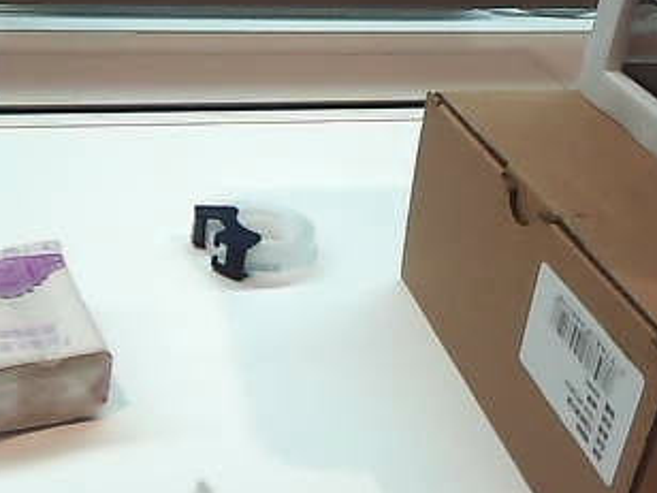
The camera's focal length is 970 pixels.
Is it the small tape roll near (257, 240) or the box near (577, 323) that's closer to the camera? The box.
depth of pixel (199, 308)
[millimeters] 401 mm.
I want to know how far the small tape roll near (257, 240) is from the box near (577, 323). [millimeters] 162 mm.
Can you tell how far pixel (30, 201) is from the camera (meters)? 0.459 m.
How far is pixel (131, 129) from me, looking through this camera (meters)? 0.537 m.
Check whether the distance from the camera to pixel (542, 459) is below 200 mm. No.
